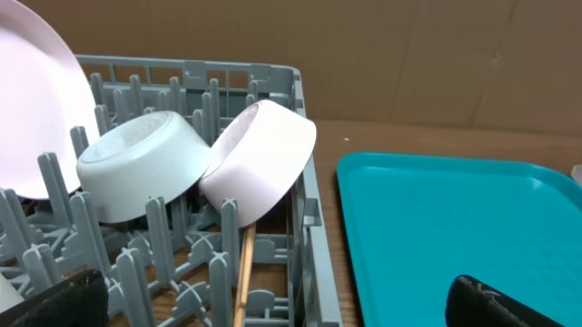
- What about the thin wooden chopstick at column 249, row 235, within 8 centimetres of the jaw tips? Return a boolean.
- False
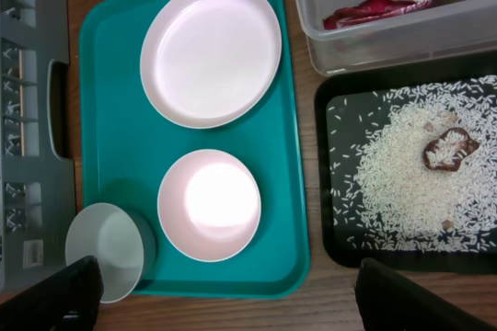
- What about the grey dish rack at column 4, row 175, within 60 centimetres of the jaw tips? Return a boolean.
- True
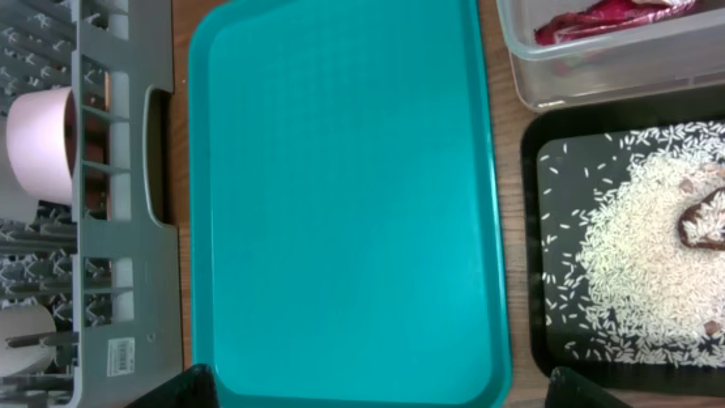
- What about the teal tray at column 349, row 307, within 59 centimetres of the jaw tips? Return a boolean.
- True
